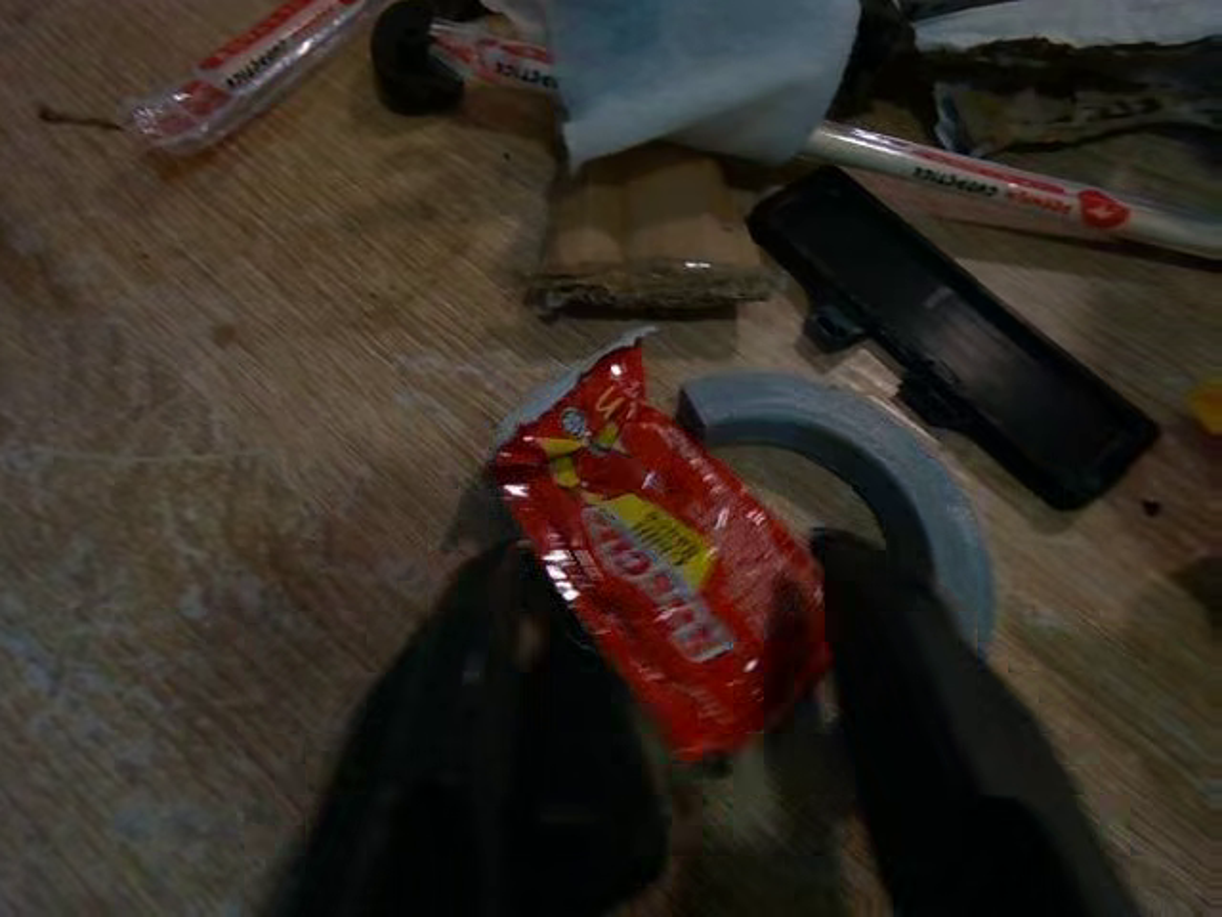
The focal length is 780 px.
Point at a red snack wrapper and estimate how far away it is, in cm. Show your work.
Pixel: (694, 591)
Endpoints: (550, 390), (783, 709)
Size in pixels = sqrt((783 - 550)^2 + (709 - 390)^2) = 395 px
True size ≈ 5.6 cm
Distance from the camera = focal length * true size / size in pixels = 780 * 5.6 / 395 = 11.1 cm
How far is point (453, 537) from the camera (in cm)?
12.5
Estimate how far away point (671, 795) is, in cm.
10.9
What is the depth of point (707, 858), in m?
0.106
